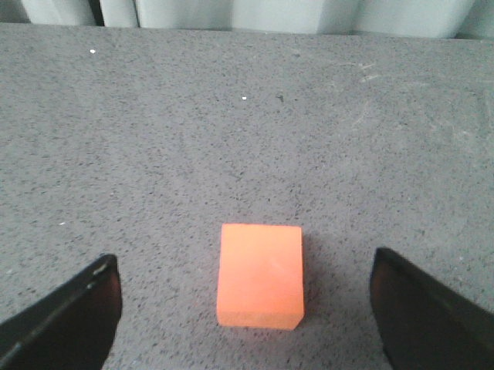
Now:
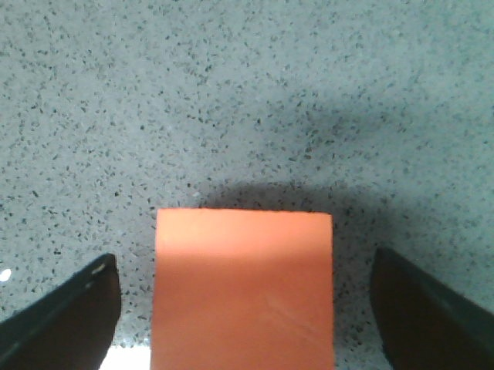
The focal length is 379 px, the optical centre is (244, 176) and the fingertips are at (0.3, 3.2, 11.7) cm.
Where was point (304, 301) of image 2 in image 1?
[288, 264]
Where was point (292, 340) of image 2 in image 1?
[283, 281]
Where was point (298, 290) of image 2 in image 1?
[285, 259]
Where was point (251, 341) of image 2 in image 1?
[264, 281]
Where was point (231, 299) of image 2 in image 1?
[255, 263]
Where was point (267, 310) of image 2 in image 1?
[271, 268]
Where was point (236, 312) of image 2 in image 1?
[257, 269]
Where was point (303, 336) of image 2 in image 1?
[288, 280]
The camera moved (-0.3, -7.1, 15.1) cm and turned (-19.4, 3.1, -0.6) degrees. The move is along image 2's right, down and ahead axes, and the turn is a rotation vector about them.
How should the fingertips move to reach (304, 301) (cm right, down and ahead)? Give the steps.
Same point in image 1: (288, 264)
Lens distortion: small
Without the rotation = (288, 264) rotated by (19.4, -3.1, 0.6) degrees = (266, 134)
Disparity in y = 134 − 301 = -167 px
Pixels from centre = 134 − 176 = -42 px
Depth = (focal length × move down − pixels from centre × move ahead) ÷ disparity = (379 × (-7.1) − (-42) × 15.1) ÷ (-167) = (-2690.9 − (-634.2)) ÷ (-167) = -2056.7 ÷ (-167) = 12.3 cm
Right of the camera = (x − centre x) × depth ÷ focal length = (304 − 244) × 12.3 ÷ 379 = 1.9 cm
Down from the camera = (y − centre y) × depth ÷ focal length = (301 − 176) × 12.3 ÷ 379 = 4.1 cm
Offset = (right, down, depth) − fingertips = (1.9, 4.1, 12.3) − (0.3, 3.2, 11.7) = (1.6, 0.9, 0.6) cm
Between the fingers? maybe
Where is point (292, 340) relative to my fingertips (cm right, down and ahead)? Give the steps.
Same point in image 1: (283, 281)
Lens distortion: small
Without the rotation = (283, 281) rotated by (19.4, -3.1, 0.6) degrees = (261, 150)
Disparity in y = 150 − 340 = -190 px
Pixels from centre = 150 − 176 = -26 px
Depth = (focal length × move down − pixels from centre × move ahead) ÷ disparity = (379 × (-7.1) − (-26) × 15.1) ÷ (-190) = (-2690.9 − (-392.6)) ÷ (-190) = -2298.3 ÷ (-190) = 12.1 cm
Right of the camera = (x − centre x) × depth ÷ focal length = (292 − 244) × 12.1 ÷ 379 = 1.5 cm
Down from the camera = (y − centre y) × depth ÷ focal length = (340 − 176) × 12.1 ÷ 379 = 5.2 cm
Offset = (right, down, depth) − fingertips = (1.5, 5.2, 12.1) − (0.3, 3.2, 11.7) = (1.2, 2.0, 0.4) cm
Between the fingers? no
